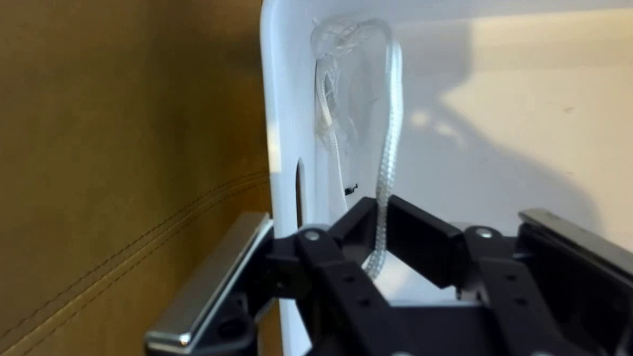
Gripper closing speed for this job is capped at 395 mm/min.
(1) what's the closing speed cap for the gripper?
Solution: 395 mm/min
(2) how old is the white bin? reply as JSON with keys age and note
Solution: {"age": null, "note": "can't tell from the photo"}
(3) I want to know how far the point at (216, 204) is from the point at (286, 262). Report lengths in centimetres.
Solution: 16.5 centimetres
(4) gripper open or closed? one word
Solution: Closed
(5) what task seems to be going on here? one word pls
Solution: Rope-handling
